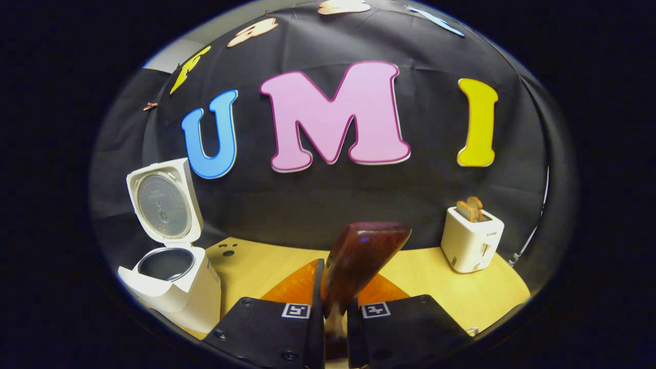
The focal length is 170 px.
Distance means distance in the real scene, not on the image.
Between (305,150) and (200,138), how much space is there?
40.4 cm

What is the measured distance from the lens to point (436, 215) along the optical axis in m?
0.42

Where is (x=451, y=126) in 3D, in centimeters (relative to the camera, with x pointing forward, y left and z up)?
(30.7, -31.3, 18.1)

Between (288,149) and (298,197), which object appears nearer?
(288,149)

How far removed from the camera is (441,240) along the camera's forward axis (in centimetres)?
46.0

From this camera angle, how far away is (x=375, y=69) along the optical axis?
28.6cm

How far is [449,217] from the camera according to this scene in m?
0.40

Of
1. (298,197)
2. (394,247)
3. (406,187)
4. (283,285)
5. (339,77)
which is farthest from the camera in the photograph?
(298,197)

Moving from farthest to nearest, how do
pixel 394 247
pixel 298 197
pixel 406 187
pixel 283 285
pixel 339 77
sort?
pixel 298 197 > pixel 406 187 > pixel 339 77 > pixel 283 285 > pixel 394 247

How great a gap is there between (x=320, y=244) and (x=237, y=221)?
13.36 inches

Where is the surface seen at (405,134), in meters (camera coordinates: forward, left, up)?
(0.345, -0.181, 0.149)

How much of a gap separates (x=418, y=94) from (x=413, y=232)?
0.46 m

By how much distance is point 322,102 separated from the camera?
34.3 cm

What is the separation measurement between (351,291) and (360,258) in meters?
0.03

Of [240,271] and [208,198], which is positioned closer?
[240,271]

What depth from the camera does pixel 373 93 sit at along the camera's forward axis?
31.5cm

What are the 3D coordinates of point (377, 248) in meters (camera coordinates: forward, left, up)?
(0.060, -0.019, -0.027)

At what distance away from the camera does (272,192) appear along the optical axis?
1.553ft

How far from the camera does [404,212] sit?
440mm

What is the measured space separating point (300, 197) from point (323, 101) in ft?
0.99

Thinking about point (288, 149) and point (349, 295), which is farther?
point (288, 149)

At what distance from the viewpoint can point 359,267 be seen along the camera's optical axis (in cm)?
6.2

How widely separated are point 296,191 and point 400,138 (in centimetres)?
31.9
